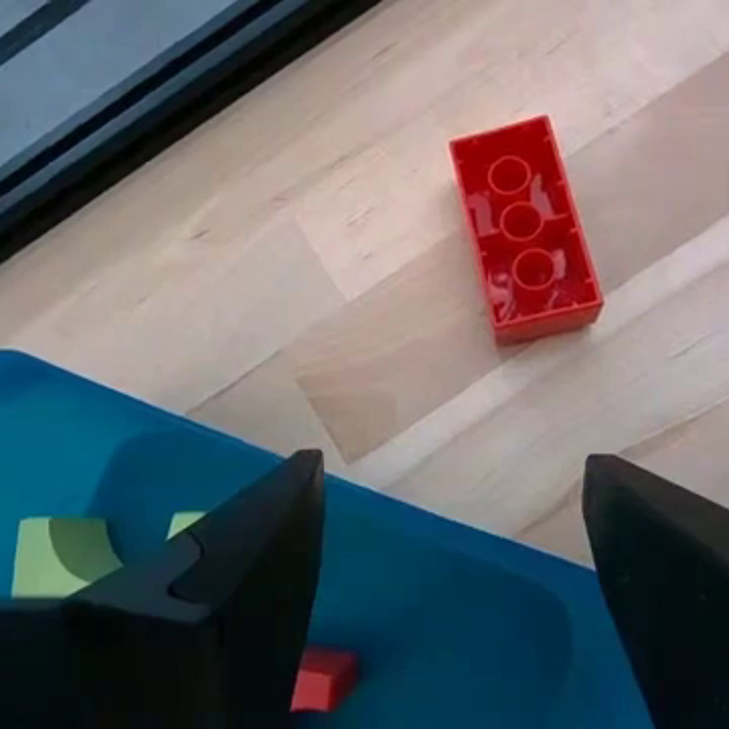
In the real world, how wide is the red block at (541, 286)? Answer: about 3.1 centimeters
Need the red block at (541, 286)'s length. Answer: about 6.6 centimeters
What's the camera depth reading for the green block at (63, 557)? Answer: about 19.0 centimeters
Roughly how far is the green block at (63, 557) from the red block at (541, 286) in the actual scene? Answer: about 16.0 centimeters
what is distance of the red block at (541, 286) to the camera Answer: about 19.2 centimeters
